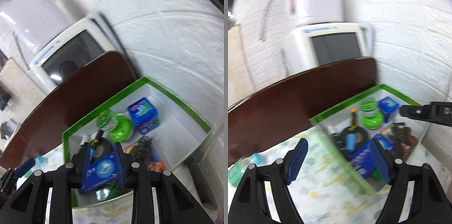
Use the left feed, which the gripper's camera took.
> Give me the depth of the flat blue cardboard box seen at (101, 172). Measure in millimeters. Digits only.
193
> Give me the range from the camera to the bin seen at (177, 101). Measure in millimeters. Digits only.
185
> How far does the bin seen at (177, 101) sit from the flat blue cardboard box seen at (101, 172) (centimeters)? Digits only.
21.1
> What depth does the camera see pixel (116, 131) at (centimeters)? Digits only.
24.1
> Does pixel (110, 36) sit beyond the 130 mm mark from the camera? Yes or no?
yes
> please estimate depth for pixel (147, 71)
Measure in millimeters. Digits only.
242
